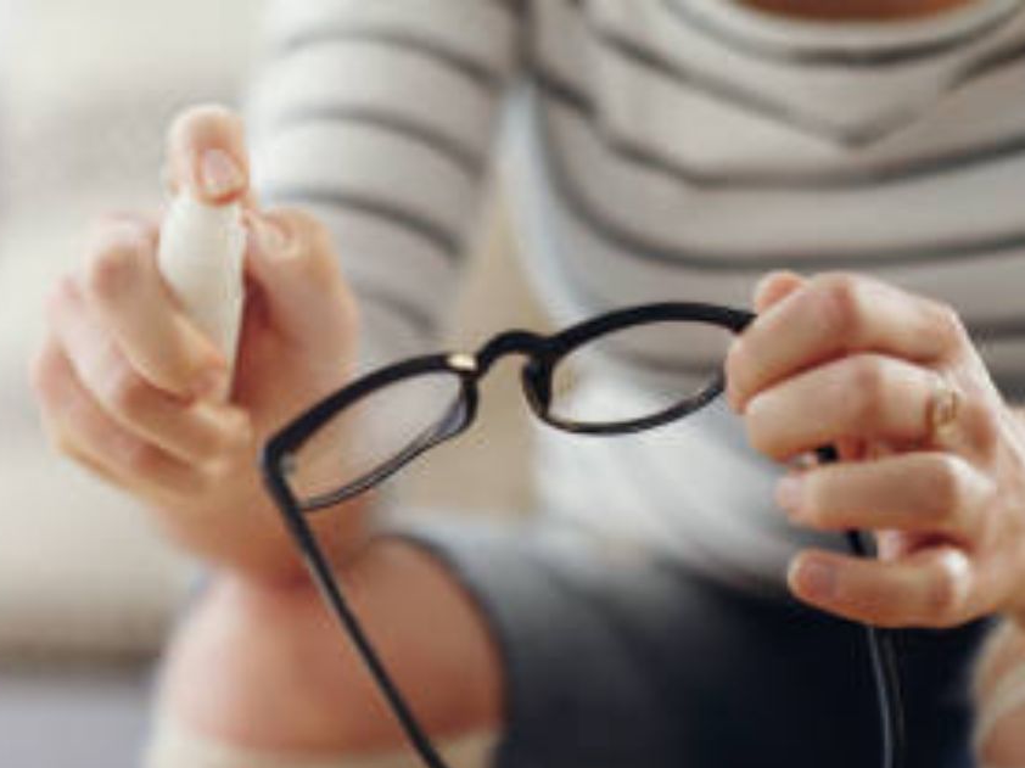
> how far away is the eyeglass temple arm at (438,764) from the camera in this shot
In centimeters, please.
69.4
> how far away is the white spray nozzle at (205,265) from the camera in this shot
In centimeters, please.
74.6
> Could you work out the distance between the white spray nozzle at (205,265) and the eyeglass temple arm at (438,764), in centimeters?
12.5
